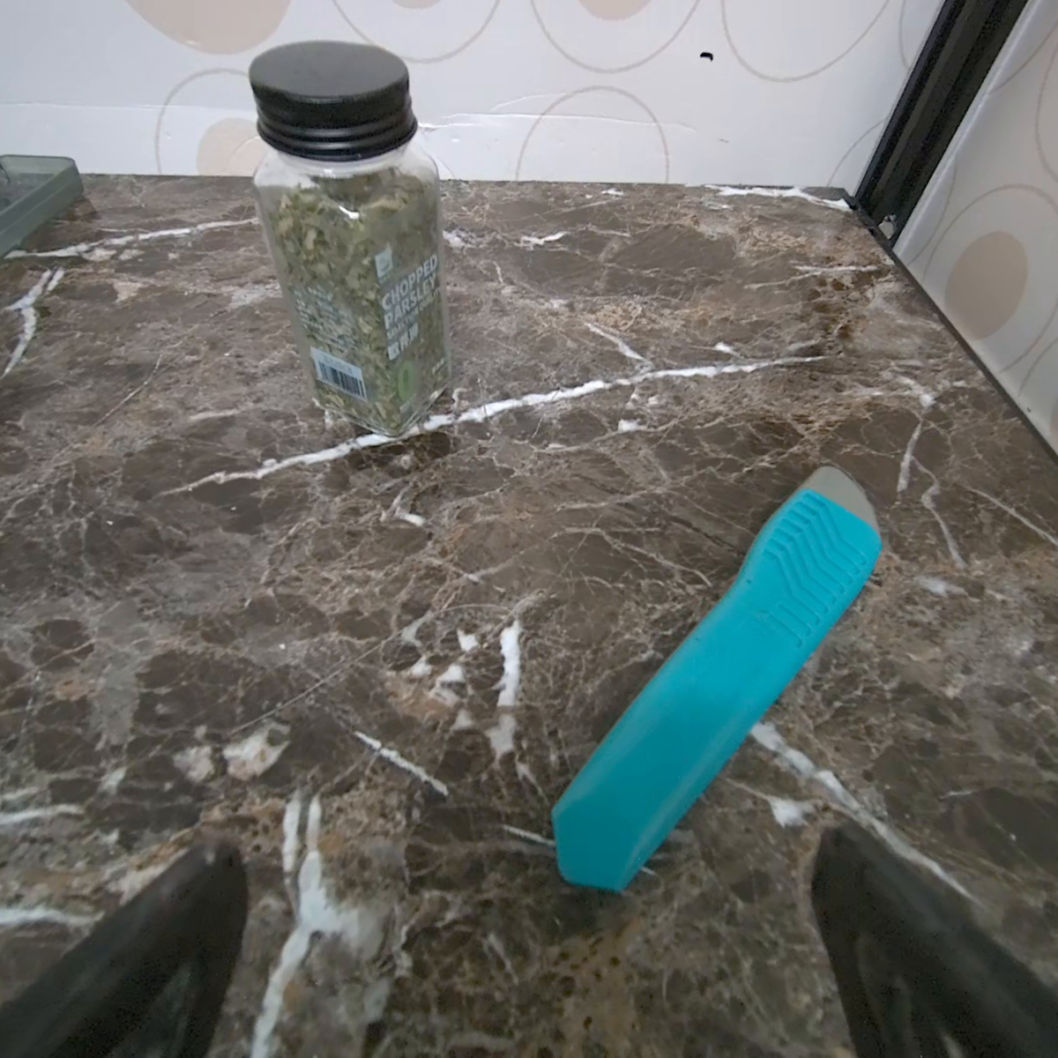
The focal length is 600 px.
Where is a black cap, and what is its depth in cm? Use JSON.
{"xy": [331, 90], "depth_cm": 15.4}
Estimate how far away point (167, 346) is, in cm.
25.2
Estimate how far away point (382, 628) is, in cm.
18.4
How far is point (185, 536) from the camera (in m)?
0.198
